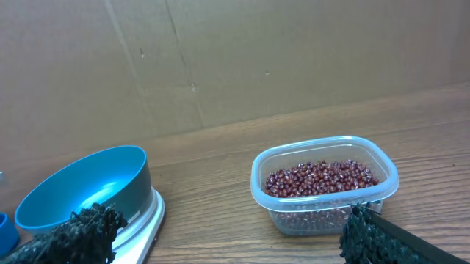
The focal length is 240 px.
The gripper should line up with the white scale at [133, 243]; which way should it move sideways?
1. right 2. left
2.

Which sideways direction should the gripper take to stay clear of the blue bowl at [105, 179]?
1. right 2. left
1.

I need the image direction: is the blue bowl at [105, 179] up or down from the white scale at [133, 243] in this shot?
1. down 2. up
2.

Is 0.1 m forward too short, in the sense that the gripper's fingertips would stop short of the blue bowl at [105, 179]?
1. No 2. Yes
2.

